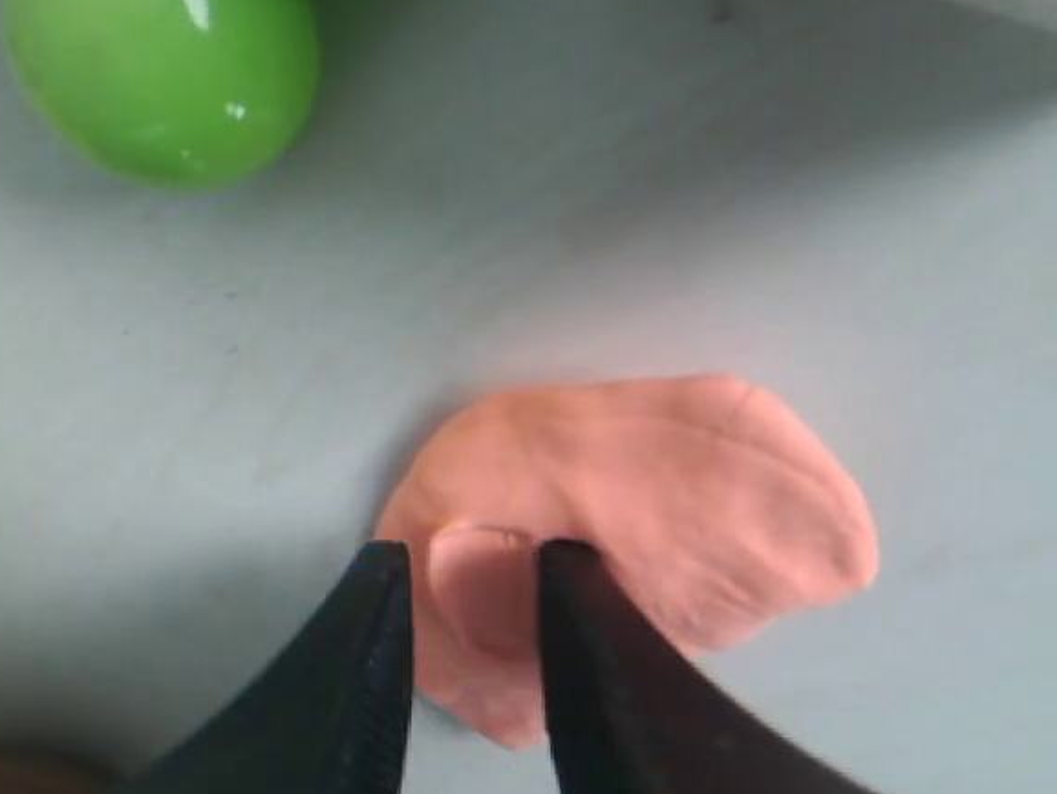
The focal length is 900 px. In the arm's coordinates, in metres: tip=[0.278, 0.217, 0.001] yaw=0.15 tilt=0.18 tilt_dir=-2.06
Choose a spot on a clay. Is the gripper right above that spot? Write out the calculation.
Clay: pixel (690, 493)
Where the gripper would land: (481, 611)
Error right in the image ≈ 0.024 m
Error up in the image ≈ 0.021 m
Image right, in the arm's axes = (cos(yaw), sin(yaw)) = (cos(0.15), sin(0.15)) = (0.989, 0.149)
Image up, in the arm's axes = (-sin(yaw), cos(yaw)) = (-0.149, 0.989)
Move = error right × image right + error up × image up = 0.024 × (0.989, 0.149) + 0.021 × (-0.149, 0.989) = (0.021, 0.024) m
New position = tip + move = (0.278, 0.217) + (0.021, 0.024) = (0.299, 0.241) m
Length of the move = √(0.021² + 0.024²) = 0.032 m
Lined up (within 0.02 m)? 0.032 ≥ 0.02, so no
